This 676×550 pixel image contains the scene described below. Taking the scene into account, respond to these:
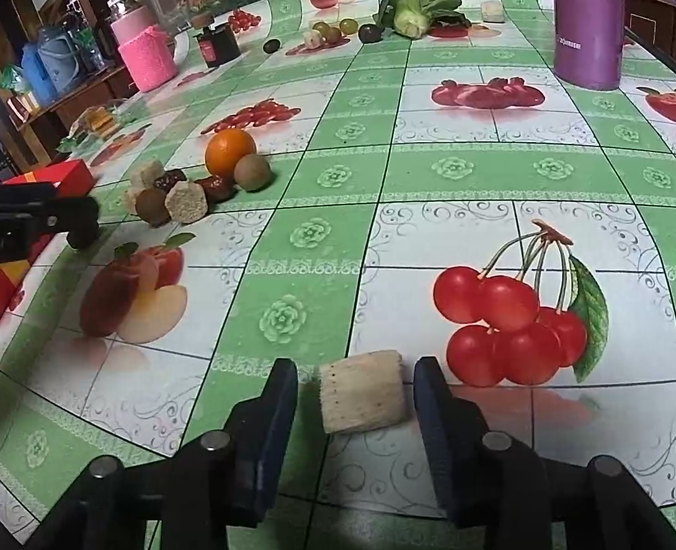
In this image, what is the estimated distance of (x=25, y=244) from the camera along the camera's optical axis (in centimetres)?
12.2

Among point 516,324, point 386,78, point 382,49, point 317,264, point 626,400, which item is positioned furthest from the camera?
point 382,49

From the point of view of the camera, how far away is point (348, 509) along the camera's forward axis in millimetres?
102

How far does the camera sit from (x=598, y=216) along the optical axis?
14.9 cm

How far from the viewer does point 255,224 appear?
20.5 cm

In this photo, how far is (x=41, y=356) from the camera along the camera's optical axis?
0.182m

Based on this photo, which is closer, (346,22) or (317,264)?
(317,264)

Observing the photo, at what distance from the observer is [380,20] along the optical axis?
38.5cm

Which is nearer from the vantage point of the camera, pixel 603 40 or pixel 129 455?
pixel 129 455

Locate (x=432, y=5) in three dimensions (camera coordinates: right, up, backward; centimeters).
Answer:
(11.3, 33.2, -37.4)

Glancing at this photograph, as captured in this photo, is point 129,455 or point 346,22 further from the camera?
point 346,22

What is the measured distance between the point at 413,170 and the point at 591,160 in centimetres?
10.8

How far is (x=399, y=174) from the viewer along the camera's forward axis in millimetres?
205

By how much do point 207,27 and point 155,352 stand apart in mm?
530

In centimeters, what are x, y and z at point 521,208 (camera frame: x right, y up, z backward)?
(8.7, 3.2, -16.5)

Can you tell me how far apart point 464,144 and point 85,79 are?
71.14 inches

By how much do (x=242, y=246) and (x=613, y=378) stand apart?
17.8 cm

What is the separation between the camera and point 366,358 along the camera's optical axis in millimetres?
117

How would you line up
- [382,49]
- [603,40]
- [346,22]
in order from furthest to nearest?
[346,22], [382,49], [603,40]

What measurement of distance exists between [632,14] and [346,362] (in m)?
1.465

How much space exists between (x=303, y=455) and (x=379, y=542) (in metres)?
0.039

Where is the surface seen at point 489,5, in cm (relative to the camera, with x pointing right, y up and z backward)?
(19.1, 34.6, -37.2)

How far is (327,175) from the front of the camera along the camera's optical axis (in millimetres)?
221
